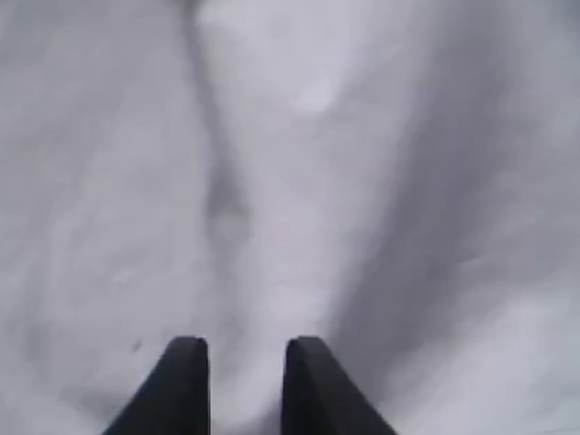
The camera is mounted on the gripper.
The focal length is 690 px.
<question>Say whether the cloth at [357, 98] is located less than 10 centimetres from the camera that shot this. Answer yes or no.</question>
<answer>no</answer>
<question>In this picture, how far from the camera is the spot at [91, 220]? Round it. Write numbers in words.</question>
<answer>twenty-two centimetres</answer>
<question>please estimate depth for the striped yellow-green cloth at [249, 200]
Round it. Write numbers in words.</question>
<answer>not in this picture</answer>
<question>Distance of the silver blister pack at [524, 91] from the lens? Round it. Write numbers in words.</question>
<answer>not in view</answer>
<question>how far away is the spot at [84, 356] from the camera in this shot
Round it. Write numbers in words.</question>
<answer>twenty-three centimetres</answer>
